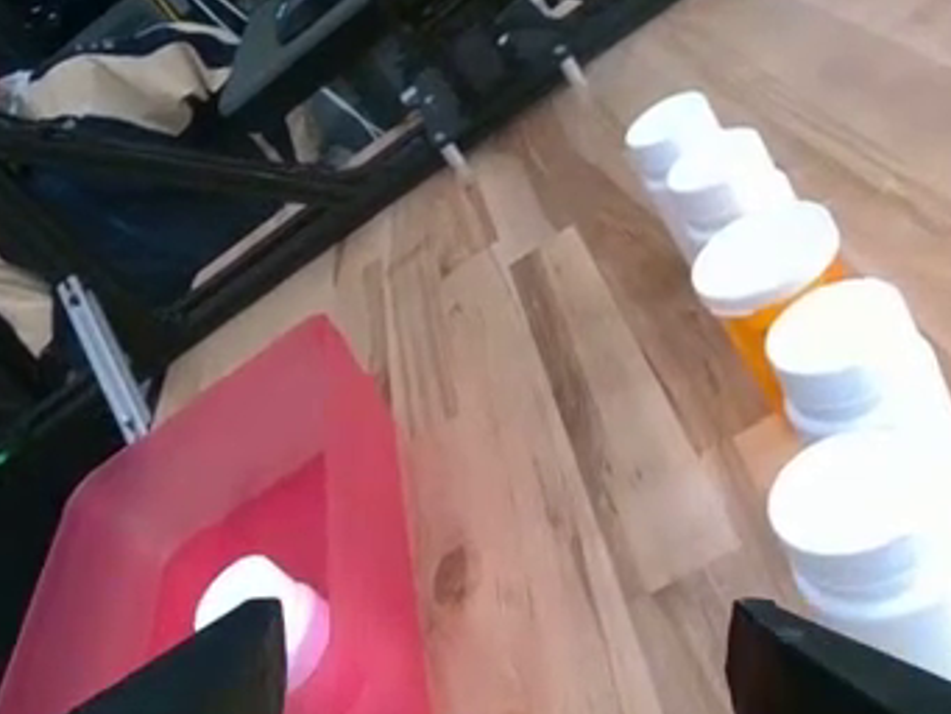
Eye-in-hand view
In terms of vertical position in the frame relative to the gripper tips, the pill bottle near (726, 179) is further up.
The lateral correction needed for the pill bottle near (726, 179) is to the right.
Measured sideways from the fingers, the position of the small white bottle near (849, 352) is 9.4cm right.
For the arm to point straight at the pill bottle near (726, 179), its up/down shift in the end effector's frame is 4.3cm up.
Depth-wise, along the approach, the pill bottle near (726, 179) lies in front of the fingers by 24.1cm.
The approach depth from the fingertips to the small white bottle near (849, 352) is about 13.0cm.
